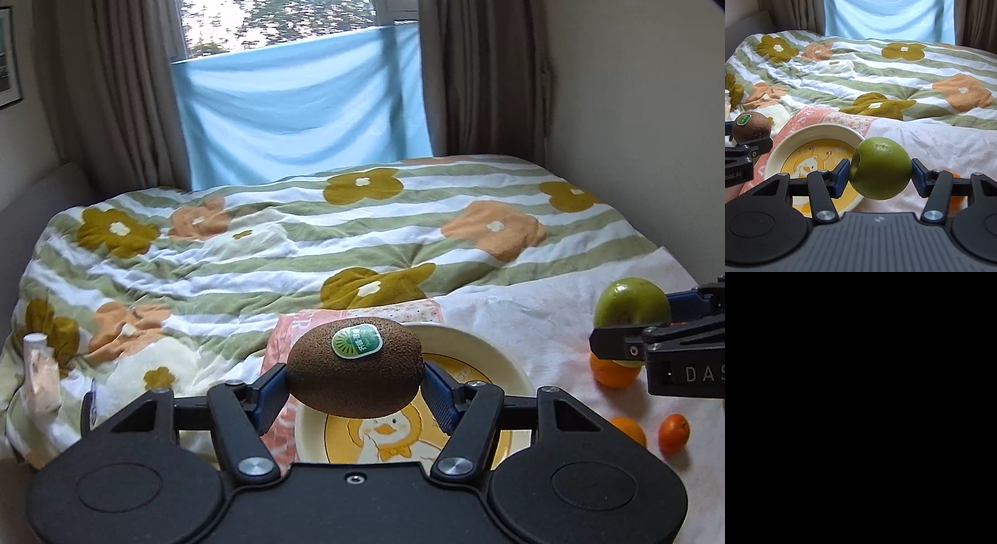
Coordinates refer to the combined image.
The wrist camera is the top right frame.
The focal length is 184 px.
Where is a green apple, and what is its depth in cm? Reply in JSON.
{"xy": [881, 168], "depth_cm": 11.3}
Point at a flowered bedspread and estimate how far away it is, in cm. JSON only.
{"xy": [901, 76], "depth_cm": 86.9}
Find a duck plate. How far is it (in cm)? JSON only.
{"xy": [778, 154], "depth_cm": 30.8}
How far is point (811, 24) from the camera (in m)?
1.38
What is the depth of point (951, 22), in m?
1.27
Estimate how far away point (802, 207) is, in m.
0.25
